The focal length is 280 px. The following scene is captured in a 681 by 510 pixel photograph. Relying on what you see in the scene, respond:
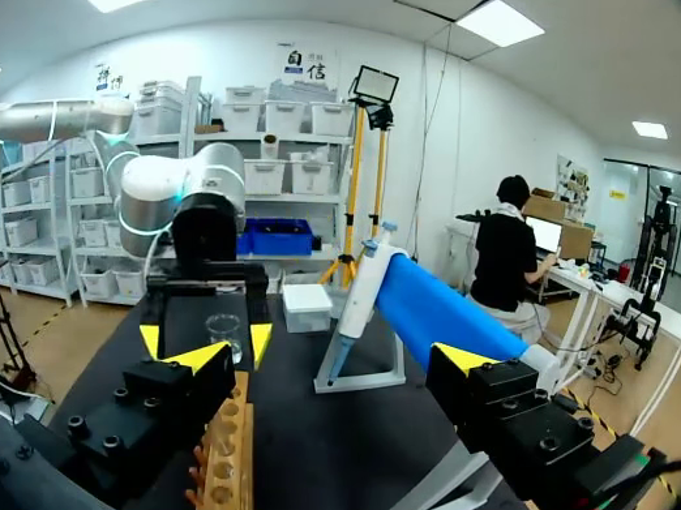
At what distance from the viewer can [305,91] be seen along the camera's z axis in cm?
206.8

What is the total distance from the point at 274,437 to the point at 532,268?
156.4cm

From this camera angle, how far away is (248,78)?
6.358 feet

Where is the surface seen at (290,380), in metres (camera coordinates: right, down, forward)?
(-0.089, 0.226, 0.455)

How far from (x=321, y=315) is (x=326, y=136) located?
1470 millimetres

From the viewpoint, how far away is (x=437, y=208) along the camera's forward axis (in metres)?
2.677

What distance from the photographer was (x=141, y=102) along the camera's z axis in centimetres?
137.3

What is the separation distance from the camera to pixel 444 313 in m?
0.209

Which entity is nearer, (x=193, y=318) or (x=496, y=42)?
(x=193, y=318)

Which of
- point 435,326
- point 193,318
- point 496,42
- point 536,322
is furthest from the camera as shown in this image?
point 496,42

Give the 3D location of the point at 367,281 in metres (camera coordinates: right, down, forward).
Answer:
(0.031, 0.030, 0.315)

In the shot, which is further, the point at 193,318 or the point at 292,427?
the point at 193,318

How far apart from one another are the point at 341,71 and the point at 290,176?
3.890ft

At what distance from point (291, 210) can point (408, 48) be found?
203.1 cm

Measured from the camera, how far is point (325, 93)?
210.8cm

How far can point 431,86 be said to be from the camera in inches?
90.41

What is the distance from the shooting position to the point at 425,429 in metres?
0.350
